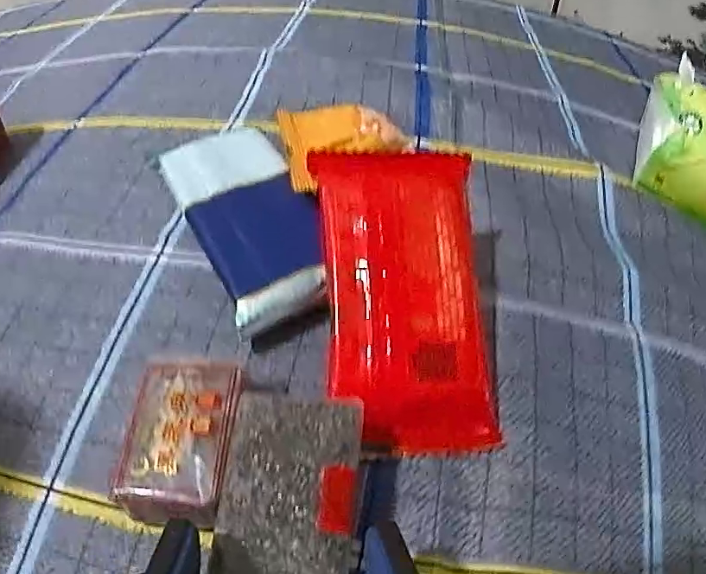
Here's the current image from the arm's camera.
- farther item, point (197, 342) vs point (646, 308): point (646, 308)
- point (285, 174) to point (263, 2) straight line: 321 millimetres
- shallower of point (295, 122) and point (653, 373): point (653, 373)
- real distance point (197, 342) to point (27, 399): 69 millimetres
- est. distance point (653, 373) to point (646, 308): 35 millimetres
- point (285, 174) z distance from camera: 231 millimetres
